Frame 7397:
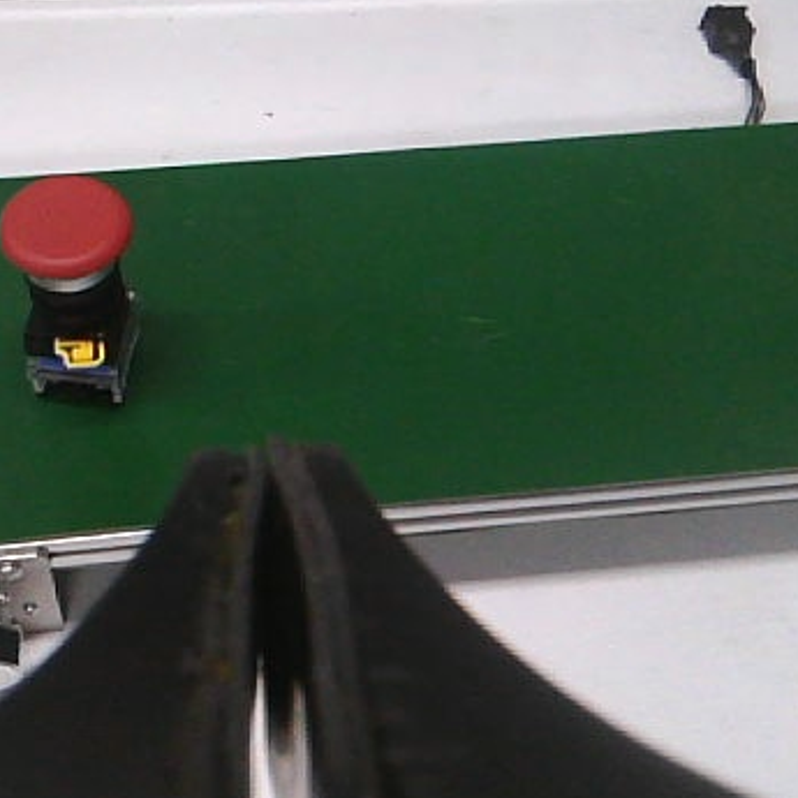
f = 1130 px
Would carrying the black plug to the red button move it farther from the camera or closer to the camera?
closer

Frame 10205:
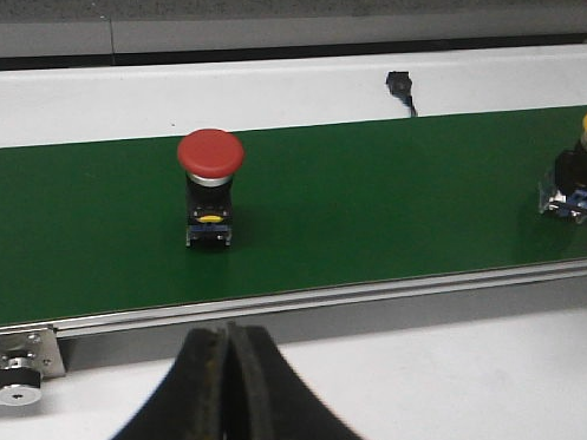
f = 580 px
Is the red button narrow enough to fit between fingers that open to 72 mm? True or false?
true

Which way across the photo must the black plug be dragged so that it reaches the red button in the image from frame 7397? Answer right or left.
left

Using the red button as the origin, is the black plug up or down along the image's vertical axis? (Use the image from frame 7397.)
up

